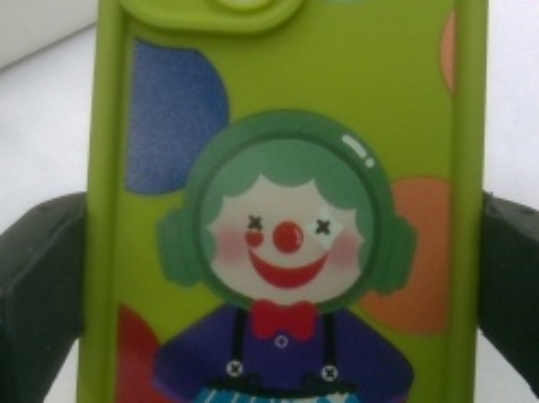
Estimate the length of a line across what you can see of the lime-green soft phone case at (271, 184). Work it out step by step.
Physical span ≈ 6.7 cm
Edges: (90, 179), (478, 190)
Apparent span = sqrt((478 - 90)^2 + (190 - 179)^2) = 388 px
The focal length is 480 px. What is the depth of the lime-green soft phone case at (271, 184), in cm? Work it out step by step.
Distance from the camera = focal length * physical span / apparent span = 480 * 6.7 / 388 = 8.3 cm
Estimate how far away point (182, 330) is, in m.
0.082
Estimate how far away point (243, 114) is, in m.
0.083
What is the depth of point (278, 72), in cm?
8.3
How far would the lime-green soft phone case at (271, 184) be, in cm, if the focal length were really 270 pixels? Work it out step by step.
Distance from the camera = focal length * physical span / apparent span = 270 * 6.7 / 388 = 4.7 cm
